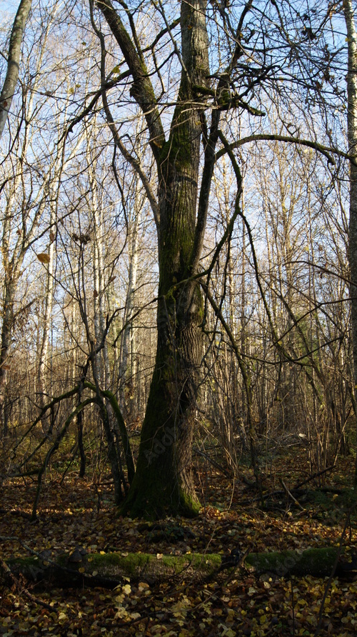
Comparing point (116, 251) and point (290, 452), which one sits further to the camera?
point (116, 251)

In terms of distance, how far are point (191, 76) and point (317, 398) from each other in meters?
4.96

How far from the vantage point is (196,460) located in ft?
17.1

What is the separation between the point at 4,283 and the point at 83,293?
5.49 m

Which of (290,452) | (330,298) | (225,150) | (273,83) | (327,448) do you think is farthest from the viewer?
(330,298)

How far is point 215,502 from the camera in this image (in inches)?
203

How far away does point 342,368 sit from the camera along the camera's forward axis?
267 inches

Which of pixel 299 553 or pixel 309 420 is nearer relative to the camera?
pixel 299 553

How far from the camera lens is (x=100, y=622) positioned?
3.04m

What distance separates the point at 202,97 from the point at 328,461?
506cm

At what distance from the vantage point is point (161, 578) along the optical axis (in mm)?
3466

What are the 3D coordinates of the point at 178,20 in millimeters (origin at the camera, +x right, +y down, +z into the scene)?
(-4, -3336, 5059)

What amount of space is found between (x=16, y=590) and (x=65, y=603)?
1.43 ft

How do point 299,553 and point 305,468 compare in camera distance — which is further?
point 305,468

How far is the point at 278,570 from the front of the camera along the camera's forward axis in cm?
346

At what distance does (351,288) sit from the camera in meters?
6.53

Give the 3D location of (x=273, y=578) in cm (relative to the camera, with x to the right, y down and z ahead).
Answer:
(75, 205, 342)

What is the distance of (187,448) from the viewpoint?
463cm

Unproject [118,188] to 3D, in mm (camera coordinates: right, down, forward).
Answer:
(-608, -1320, 4555)

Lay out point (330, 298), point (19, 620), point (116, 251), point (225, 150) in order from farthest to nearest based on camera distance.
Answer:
point (116, 251) → point (330, 298) → point (225, 150) → point (19, 620)

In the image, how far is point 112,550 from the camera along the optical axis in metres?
3.85

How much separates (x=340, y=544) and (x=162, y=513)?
2.66 meters

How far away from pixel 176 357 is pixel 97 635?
8.17 feet
